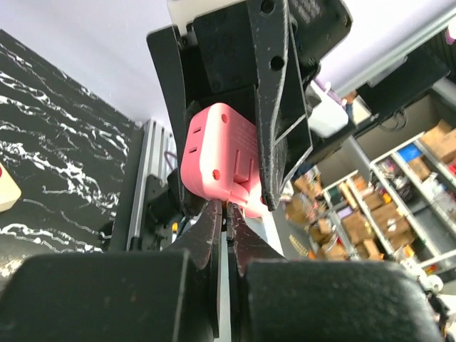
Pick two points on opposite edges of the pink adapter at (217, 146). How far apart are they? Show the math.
True size ≈ 5.3 cm
Opposite edges: (211, 105), (225, 200)
Size in the image = sqrt((225 - 211)^2 + (200 - 105)^2) = 96 px
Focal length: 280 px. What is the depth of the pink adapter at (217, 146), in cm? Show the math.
Depth = focal length * true size / size in the image = 280 * 5.3 / 96 = 15.5 cm
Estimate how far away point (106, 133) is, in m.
0.598
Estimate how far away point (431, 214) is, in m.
3.354
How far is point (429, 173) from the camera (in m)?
3.518
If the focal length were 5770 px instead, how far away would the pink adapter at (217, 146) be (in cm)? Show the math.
Depth = focal length * true size / size in the image = 5770 * 5.3 / 96 = 318.6 cm
